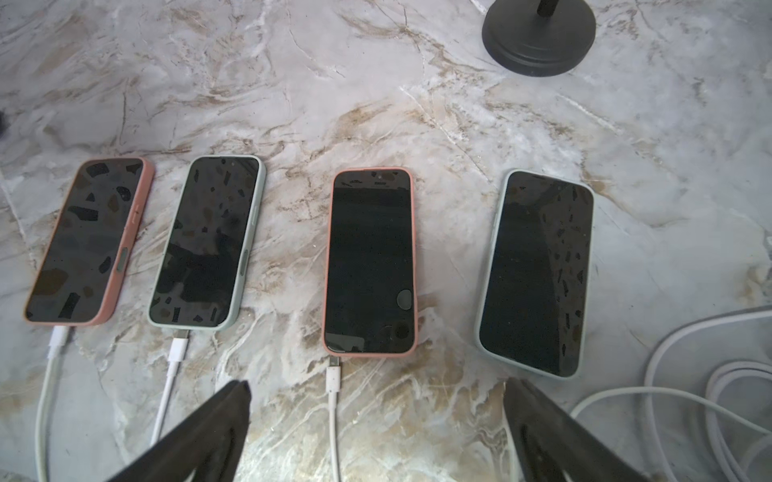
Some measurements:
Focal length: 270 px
how far to strafe and how far to raise or lower to aim at the pink-cased phone seen at <122, 164>
left 25.4 cm, up 3.1 cm
Tell me how far the end effector's fingertips are from the large mint phone seen at <202, 272>.
20.0 cm
Still short of the pink-cased phone seen at <122, 164> after the jaws advance 9 cm straight ahead? (Y/N)
Y
